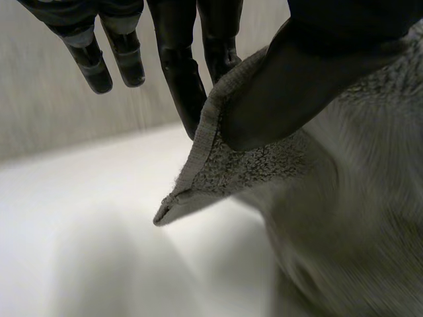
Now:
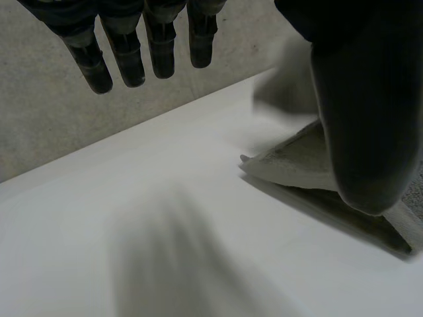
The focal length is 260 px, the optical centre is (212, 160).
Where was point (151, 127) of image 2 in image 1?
[79, 157]
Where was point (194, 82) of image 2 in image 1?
[142, 113]
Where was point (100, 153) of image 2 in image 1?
[1, 182]
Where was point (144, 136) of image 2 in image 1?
[64, 168]
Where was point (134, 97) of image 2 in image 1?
[67, 119]
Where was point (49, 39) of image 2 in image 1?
out of view
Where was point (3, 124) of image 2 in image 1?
out of view
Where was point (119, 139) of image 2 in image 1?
[35, 166]
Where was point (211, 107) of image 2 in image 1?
[153, 145]
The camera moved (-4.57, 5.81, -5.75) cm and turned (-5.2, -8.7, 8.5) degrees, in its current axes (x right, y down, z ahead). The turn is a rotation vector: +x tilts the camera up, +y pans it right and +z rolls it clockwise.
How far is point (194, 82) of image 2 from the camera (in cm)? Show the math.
In image 1: (142, 113)
Lens distortion: small
Without the rotation = (142, 113) rotated by (5.2, 8.7, -8.5) degrees = (174, 98)
Shift in x = 174 - 194 = -20 px
Pixels from centre = 174 - 212 = -38 px
Depth = (focal length · move right - pixels from centre · move ahead) / shift = (260 · (-4.57) - (-38) · (-5.75)) / (-20) = (-1188.2 - 218.5) / (-20) = -1406.7 / (-20) = 70.3 cm
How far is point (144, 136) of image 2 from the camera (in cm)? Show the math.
In image 1: (64, 168)
Lens distortion: small
Without the rotation = (64, 168) rotated by (5.2, 8.7, -8.5) degrees = (113, 162)
Shift in x = 113 - 144 = -31 px
Pixels from centre = 113 - 212 = -99 px
Depth = (focal length · move right - pixels from centre · move ahead) / shift = (260 · (-4.57) - (-99) · (-5.75)) / (-31) = (-1188.2 - 569.25) / (-31) = -1757.45 / (-31) = 56.7 cm
